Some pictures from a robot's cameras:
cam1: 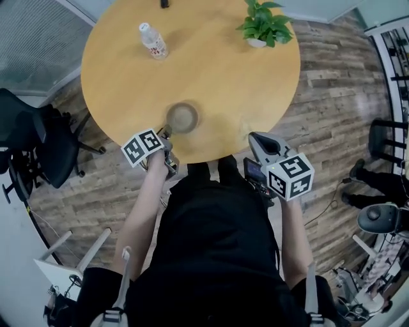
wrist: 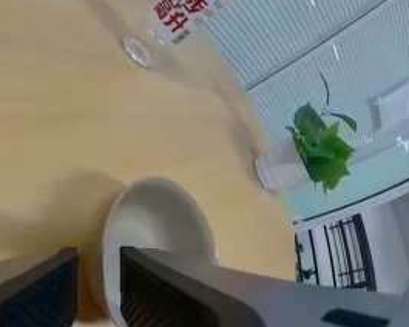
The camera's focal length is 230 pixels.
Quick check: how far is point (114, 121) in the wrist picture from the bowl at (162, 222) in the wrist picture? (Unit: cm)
about 11.7 cm
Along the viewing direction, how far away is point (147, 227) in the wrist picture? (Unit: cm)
about 17.0 cm
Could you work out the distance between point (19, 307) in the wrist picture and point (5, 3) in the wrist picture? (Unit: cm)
about 27.1 cm
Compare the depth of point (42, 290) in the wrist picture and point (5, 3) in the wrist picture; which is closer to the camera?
point (42, 290) in the wrist picture
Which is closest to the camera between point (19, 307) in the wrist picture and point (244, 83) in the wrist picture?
point (19, 307) in the wrist picture
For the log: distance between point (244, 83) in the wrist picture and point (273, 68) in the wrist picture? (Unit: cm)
about 14.1 cm
